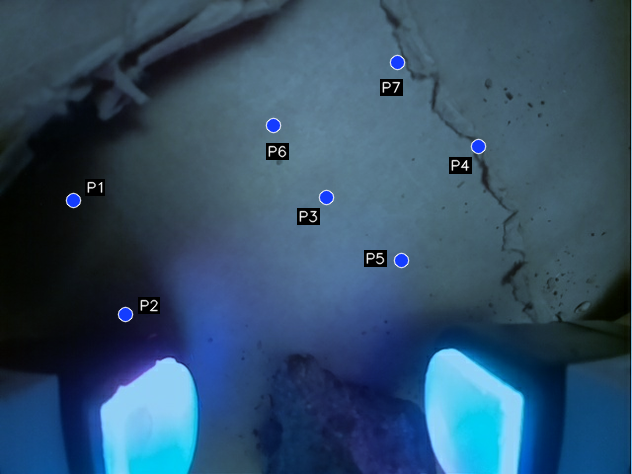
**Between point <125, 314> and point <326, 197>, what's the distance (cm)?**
about 4.8 centimetres

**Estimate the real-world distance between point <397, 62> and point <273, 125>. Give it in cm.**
about 2.8 centimetres

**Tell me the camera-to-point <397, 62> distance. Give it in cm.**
about 6.4 centimetres

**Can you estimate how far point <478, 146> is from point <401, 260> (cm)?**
about 3.1 centimetres

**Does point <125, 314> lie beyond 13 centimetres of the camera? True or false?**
false

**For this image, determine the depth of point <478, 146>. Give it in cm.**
about 7.2 centimetres

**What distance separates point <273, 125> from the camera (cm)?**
about 6.2 centimetres

